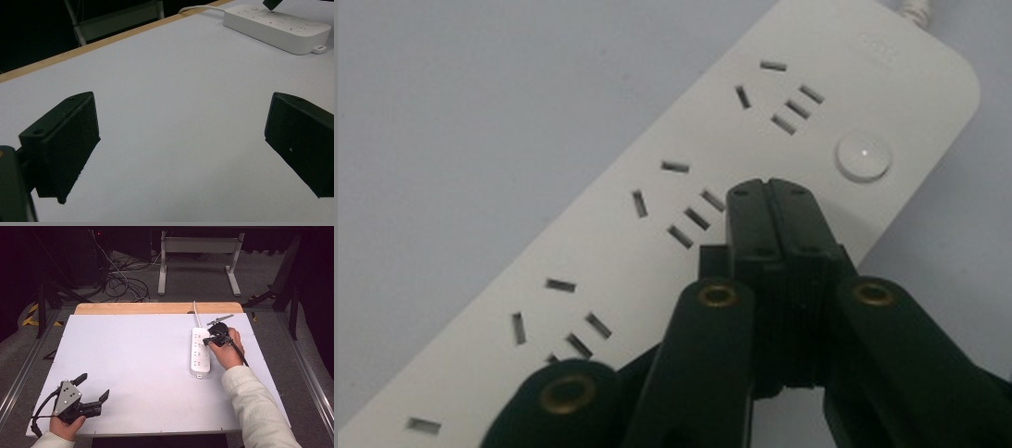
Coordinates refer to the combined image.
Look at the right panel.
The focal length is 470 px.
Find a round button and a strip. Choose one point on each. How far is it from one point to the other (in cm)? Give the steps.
Round button: pixel (862, 156), depth ≈ 12.3 cm
Strip: pixel (689, 222), depth ≈ 12.0 cm
Difference in the image plane ≈ 4.8 cm
Depth difference = 12.3 - 12.0 = 0.3 cm
Straight-line distance = √(difference in the image plane² + depth difference²) = √(4.8² + 0.3²) = 4.8 cm
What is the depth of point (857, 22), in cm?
13.9
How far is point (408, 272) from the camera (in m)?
0.148
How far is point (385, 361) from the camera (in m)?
0.139
